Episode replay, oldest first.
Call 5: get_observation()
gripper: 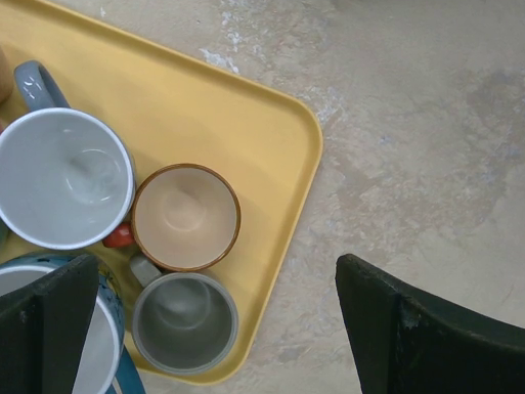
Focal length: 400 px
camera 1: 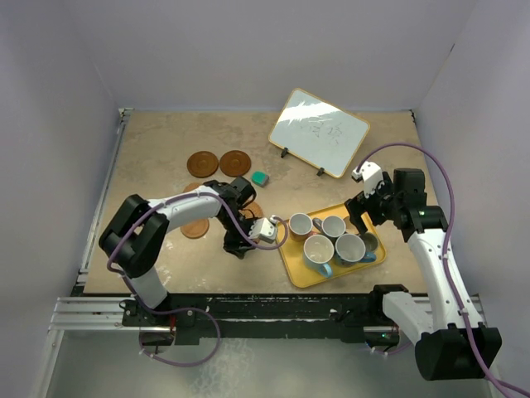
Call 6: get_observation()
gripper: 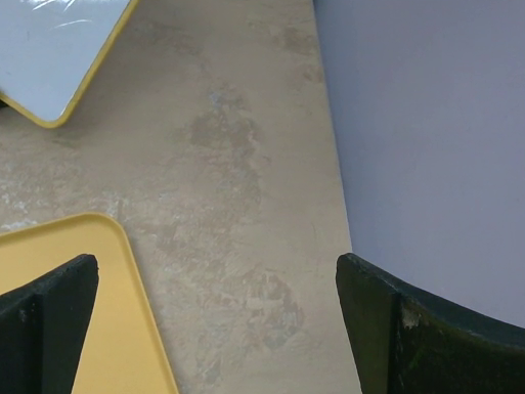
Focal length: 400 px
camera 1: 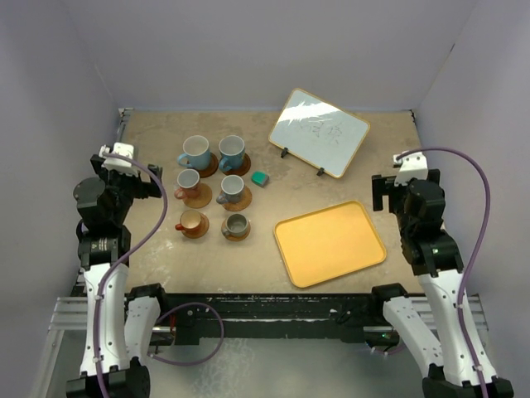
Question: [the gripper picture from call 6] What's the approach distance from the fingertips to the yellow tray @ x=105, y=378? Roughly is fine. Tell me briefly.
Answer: About 3 cm, forward only.

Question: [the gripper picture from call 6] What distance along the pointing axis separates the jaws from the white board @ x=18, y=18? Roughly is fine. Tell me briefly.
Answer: Close to 29 cm.

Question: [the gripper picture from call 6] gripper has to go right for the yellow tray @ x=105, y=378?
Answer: no

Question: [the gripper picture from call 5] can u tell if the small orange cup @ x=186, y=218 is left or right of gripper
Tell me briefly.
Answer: Looks like left.

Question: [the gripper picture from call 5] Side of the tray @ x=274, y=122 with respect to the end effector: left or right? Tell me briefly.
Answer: Right, that's it.

